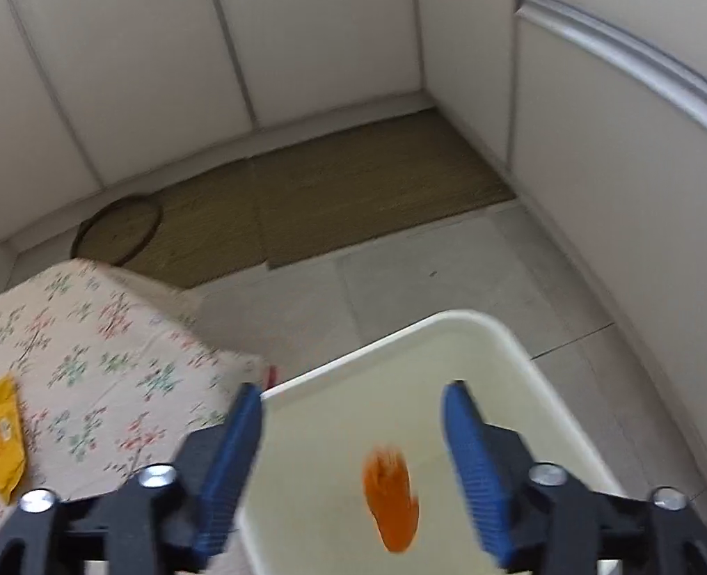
Find the depth of the white bin at (462,363).
1: 17.2 cm
2: 66.6 cm
3: 8.8 cm
4: 33.9 cm
4: 33.9 cm
Estimate the camera's range to the point at (330,176).
1: 201.9 cm
2: 301.5 cm
3: 135.2 cm
4: 90.5 cm
4: 90.5 cm
Give me the depth of the point at (123,427).
1: 30.2 cm
2: 19.8 cm
3: 46.1 cm
1: 30.2 cm
In this picture, how far from the camera is the point at (169,246)?
1: 123.4 cm
2: 84.9 cm
2: 84.9 cm
The point at (2,465) from the white bin at (462,363), distance?
1: 43.2 cm
2: 21.7 cm
3: 85.7 cm
1: 43.2 cm
Could you estimate how far the point at (2,465) is from the camera?
1: 27.2 cm
2: 58.8 cm
1: 27.2 cm
For the log: distance between the point at (172,438) and the point at (330,176)?
1: 26.6 cm
2: 43.6 cm
3: 71.4 cm
4: 116.8 cm
3: 71.4 cm
what depth is the point at (152,189) at
1: 209.2 cm
2: 97.3 cm
2: 97.3 cm
